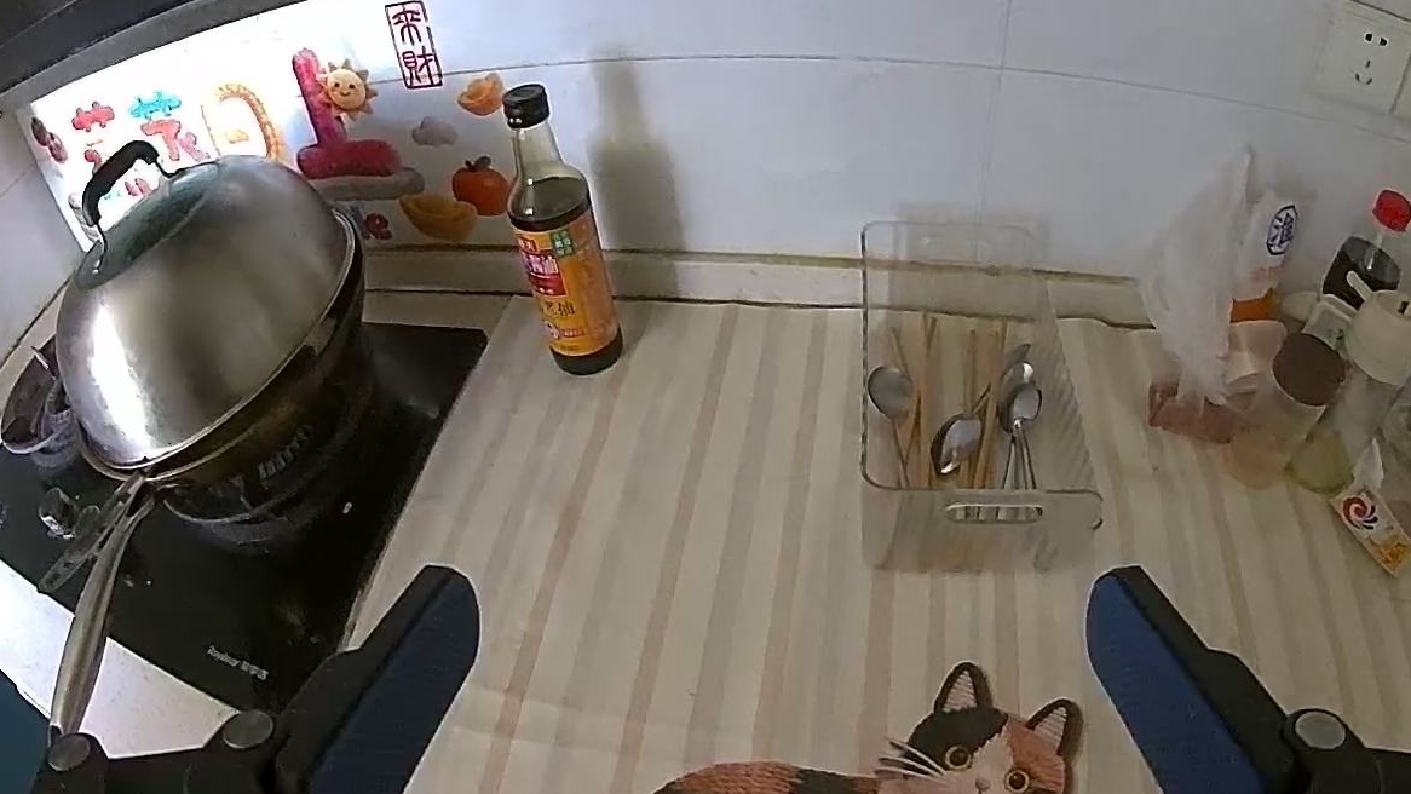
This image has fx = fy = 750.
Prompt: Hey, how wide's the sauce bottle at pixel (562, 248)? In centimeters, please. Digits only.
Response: 6.2

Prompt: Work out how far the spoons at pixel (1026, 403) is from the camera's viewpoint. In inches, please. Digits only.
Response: 22.2

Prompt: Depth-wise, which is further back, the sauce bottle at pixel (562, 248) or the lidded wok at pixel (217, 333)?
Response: sauce bottle

